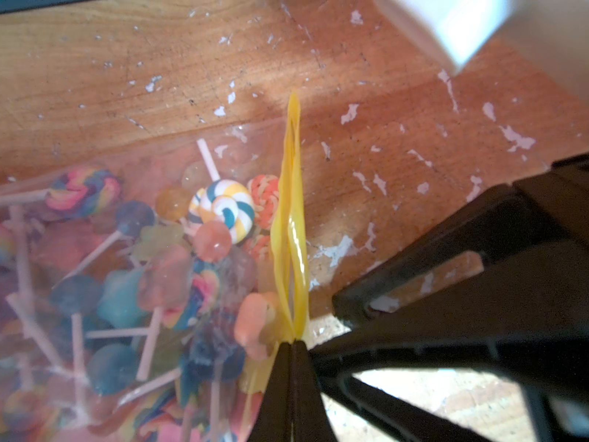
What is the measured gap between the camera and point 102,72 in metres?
0.107

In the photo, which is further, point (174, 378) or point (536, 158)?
point (536, 158)

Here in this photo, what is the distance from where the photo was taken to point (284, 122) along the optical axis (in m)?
0.115

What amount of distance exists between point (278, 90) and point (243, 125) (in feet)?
0.075

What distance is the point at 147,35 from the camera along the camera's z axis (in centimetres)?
10.8

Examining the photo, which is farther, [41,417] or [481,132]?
[481,132]

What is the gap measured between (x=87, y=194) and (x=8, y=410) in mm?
75

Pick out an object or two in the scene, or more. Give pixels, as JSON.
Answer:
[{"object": "clear ziploc bag", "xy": [56, 237]}]

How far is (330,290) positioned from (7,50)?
0.573ft

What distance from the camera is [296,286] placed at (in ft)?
0.345

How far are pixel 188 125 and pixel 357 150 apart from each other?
3.14 inches

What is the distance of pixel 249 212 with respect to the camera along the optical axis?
0.112m

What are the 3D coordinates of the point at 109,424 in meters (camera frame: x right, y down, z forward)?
(-0.066, 0.067, 0.088)

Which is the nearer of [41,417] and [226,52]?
[41,417]

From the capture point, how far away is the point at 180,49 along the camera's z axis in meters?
0.110

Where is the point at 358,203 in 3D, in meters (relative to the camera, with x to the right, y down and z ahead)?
(0.030, -0.008, 0.120)

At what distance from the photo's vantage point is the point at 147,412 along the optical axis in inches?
3.56

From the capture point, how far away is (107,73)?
10.7 cm
